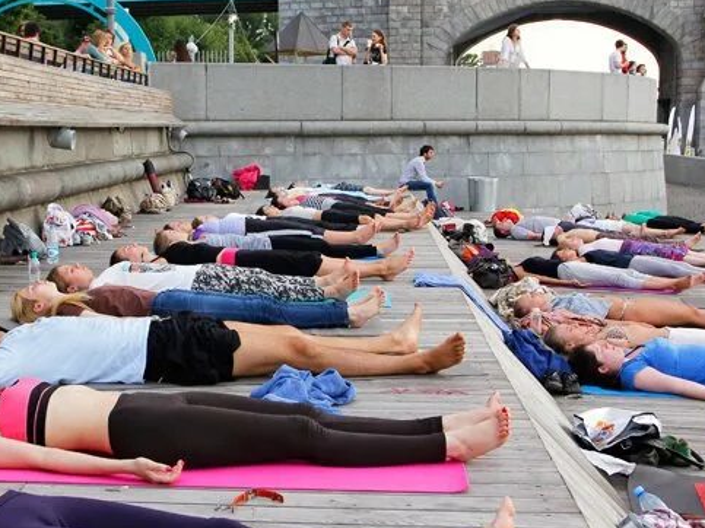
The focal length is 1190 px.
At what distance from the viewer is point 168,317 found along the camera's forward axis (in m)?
6.30

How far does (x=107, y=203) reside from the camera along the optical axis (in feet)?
47.6

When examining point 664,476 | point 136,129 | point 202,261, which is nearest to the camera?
point 664,476

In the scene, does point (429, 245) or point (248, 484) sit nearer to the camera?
point (248, 484)

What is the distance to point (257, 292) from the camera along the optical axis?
24.5ft

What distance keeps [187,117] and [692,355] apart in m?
14.6

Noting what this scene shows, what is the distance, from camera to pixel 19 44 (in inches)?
561

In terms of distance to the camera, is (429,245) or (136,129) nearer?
(429,245)

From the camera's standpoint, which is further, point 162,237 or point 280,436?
point 162,237

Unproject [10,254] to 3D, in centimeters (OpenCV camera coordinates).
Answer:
(-317, -9, 1080)

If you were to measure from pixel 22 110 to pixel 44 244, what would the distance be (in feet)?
4.74

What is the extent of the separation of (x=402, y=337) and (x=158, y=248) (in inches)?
136

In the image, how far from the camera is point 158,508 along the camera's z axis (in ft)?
13.3

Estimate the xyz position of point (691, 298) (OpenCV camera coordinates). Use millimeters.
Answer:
(3132, 316, 11484)

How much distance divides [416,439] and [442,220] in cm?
1166

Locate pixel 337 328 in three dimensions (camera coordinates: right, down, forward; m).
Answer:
(-0.10, 0.40, 7.46)

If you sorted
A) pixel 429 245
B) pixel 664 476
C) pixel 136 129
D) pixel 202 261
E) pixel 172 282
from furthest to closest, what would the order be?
1. pixel 136 129
2. pixel 429 245
3. pixel 202 261
4. pixel 172 282
5. pixel 664 476

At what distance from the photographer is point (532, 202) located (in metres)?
22.4

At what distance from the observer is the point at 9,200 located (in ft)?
36.0

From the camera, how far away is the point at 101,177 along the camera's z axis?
1455cm

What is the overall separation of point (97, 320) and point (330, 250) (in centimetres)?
436

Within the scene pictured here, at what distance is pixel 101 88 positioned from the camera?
1564 centimetres

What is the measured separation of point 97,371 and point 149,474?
1.88 metres
